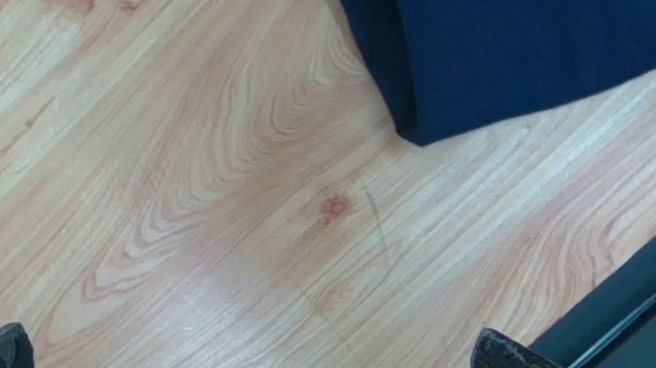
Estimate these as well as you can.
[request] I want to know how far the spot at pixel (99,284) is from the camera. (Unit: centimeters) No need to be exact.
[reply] 38 centimeters
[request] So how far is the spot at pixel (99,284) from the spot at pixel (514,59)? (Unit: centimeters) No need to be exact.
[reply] 23 centimeters
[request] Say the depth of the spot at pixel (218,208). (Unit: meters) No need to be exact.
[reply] 0.38 meters
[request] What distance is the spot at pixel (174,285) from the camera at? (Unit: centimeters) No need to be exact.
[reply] 38 centimeters
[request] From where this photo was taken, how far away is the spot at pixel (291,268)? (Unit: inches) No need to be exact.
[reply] 15 inches
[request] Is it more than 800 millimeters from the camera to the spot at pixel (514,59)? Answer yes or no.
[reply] no
